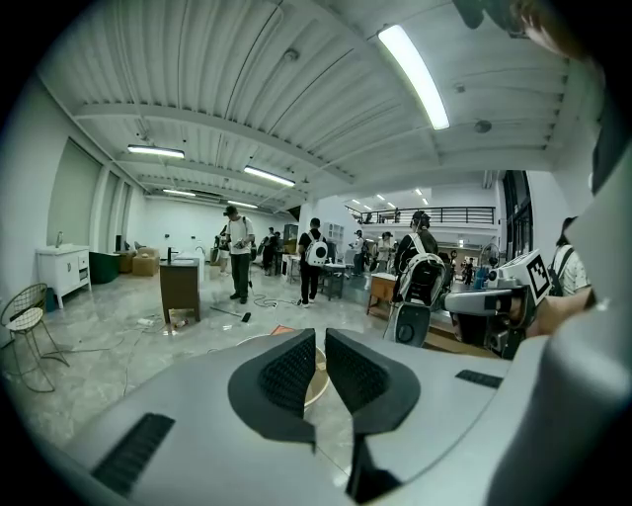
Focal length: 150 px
By my estimate, point <420, 173> is 2.26 meters from the camera.
A straight line from point <204, 166> to point <422, 171> would be 4.93 meters long.
In camera coordinates, point <422, 171> has a depth of 2.18 meters.
Point <252, 320> sits 1.97 meters from the camera.
The distance from the camera to point <204, 166> is 2.98 meters.
Comparing point <388, 160> and point <204, 316>, the more distant object is point <388, 160>.
